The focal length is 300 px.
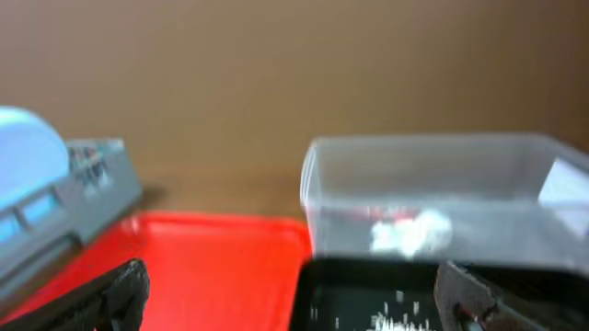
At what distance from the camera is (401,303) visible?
29.8 centimetres

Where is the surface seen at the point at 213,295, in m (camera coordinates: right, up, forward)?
(-0.086, -0.145, 0.328)

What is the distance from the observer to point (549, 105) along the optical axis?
0.526 m

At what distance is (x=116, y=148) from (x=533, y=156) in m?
0.639

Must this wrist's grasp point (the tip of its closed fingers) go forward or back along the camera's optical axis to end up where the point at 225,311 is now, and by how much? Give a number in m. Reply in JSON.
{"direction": "forward", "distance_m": 0.215}

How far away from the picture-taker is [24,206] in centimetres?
36.5

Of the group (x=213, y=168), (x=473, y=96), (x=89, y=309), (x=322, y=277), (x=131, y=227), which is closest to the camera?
(x=89, y=309)

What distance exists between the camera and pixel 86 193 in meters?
0.448

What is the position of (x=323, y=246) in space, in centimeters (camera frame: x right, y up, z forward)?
(3.5, -9.1, 33.0)

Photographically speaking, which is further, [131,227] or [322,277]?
[131,227]

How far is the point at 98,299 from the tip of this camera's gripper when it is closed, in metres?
0.052

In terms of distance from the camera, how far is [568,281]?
273 millimetres

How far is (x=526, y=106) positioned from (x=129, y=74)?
76.6 cm

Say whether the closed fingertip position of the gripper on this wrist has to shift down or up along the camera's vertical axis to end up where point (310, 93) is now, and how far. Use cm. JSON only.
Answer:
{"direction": "up", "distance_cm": 17.3}

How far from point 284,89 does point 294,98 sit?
0.082 ft

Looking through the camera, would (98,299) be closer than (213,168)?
Yes

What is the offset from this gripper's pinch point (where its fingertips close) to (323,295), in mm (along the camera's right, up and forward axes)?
(34, -105, 222)

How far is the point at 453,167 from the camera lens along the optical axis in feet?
1.408

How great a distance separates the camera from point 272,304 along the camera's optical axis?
0.312 meters

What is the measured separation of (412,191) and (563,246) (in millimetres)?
192

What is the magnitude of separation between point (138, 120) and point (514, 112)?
0.752 m

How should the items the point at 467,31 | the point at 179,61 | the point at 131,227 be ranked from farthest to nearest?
the point at 179,61
the point at 467,31
the point at 131,227

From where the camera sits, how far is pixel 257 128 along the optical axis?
2.039ft

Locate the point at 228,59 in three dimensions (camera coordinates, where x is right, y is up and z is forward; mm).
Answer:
(-120, 202, 570)

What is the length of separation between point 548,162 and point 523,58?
0.738 ft

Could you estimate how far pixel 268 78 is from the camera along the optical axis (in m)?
0.575

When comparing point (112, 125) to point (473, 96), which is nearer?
point (473, 96)
